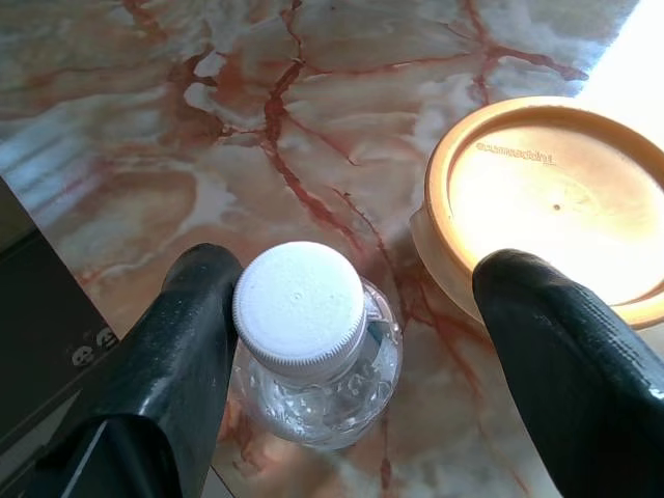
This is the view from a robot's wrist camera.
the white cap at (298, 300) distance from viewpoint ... 3.4 inches
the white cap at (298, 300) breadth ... 1.1 inches
